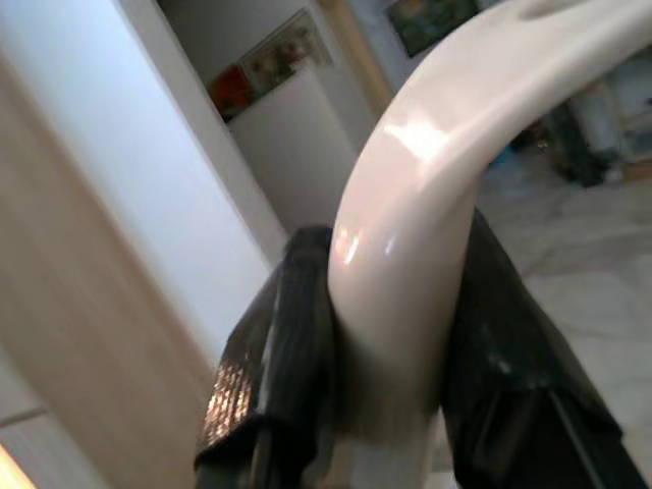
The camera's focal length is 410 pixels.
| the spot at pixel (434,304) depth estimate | 6.1 cm |
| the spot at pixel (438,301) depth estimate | 6.0 cm |
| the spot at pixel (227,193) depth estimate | 101.2 cm |
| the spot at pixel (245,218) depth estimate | 102.3 cm |
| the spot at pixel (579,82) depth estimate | 7.2 cm |
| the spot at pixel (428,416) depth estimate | 6.9 cm |
